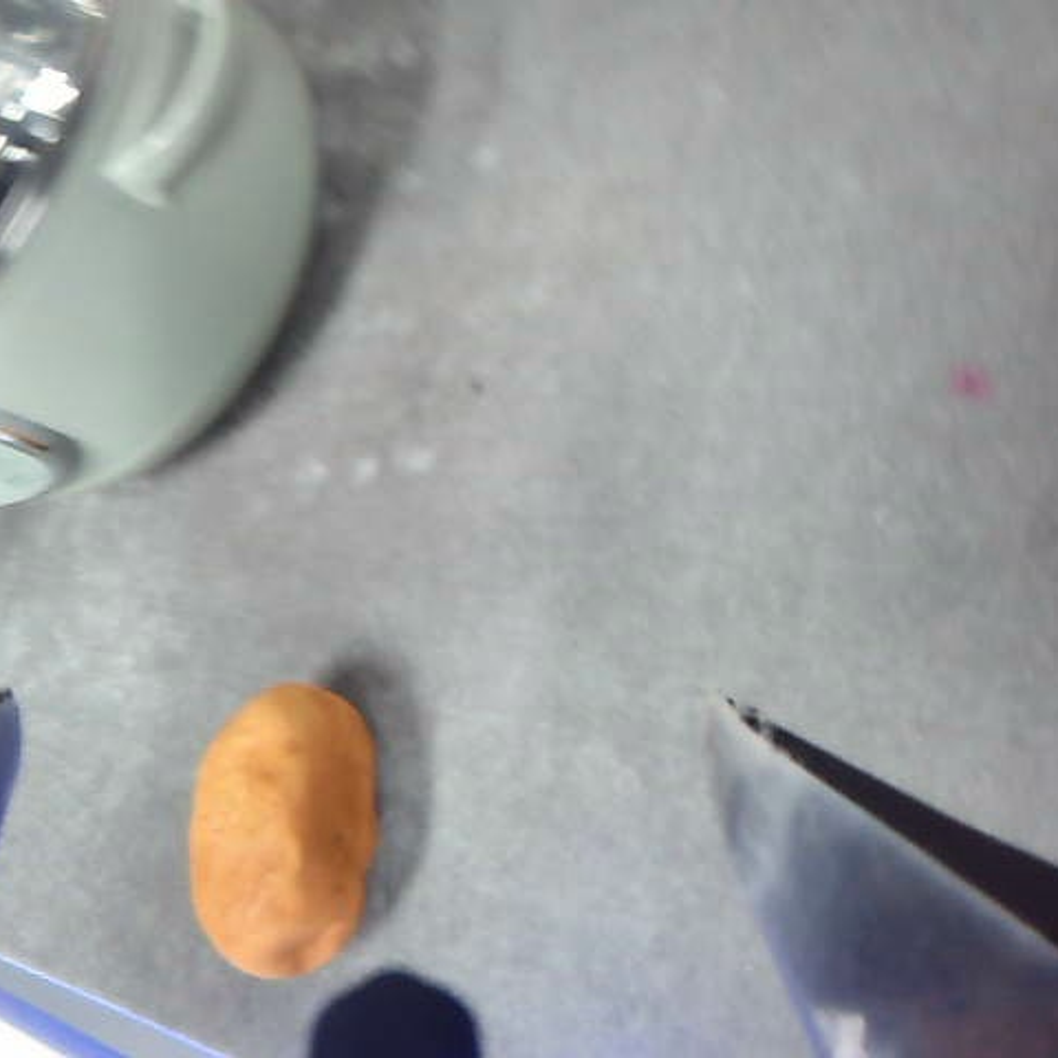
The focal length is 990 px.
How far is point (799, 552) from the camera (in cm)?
30.2
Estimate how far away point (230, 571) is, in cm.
42.1
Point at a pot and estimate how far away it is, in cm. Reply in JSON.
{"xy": [25, 245], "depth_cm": 32.7}
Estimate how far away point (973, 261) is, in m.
0.297
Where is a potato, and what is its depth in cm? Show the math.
Location: (283, 827)
Edges: (284, 684), (284, 977)
Apparent size = 977 − 684 = 293 px
Physical size ≈ 9.3 cm
Distance from the camera = focal length × physical size / apparent size = 990 × 9.3 / 293 = 31.4 cm
